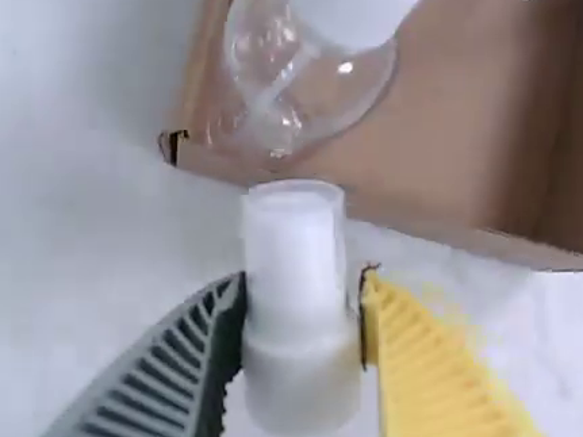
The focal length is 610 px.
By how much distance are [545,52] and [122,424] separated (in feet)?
0.806

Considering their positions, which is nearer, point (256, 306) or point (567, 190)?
point (256, 306)

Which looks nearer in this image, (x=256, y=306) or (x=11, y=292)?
(x=256, y=306)

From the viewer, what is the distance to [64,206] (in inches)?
8.72

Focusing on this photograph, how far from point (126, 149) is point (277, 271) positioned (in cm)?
13.0

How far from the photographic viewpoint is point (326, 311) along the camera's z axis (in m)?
0.120

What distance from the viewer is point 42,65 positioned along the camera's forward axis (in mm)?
228

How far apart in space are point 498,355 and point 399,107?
105 mm

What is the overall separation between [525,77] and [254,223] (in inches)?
7.46

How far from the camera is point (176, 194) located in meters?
0.228

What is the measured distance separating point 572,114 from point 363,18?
6.67 inches

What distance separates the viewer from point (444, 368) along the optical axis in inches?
4.09

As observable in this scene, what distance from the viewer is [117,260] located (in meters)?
0.221

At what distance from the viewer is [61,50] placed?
230mm

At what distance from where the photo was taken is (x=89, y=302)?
0.217 metres

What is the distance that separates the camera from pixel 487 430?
9.0 cm

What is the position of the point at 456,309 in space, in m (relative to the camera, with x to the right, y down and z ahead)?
(0.064, 0.035, 0.236)

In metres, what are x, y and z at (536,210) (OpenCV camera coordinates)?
(0.102, -0.003, 0.251)

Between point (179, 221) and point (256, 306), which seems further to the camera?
point (179, 221)

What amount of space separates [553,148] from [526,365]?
9.2cm

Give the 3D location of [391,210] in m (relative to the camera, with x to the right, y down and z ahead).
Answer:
(0.034, -0.003, 0.205)
